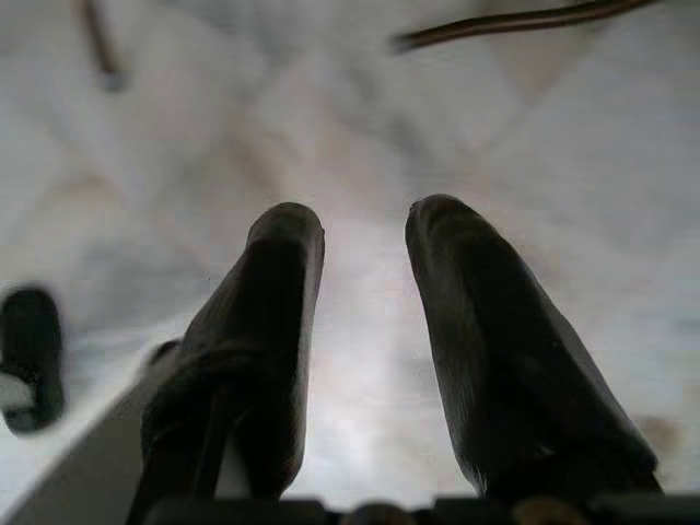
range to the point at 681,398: 75.7 cm
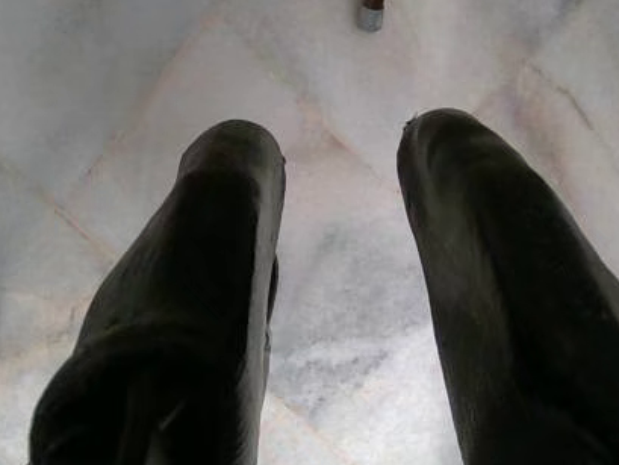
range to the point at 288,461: 68.3 cm
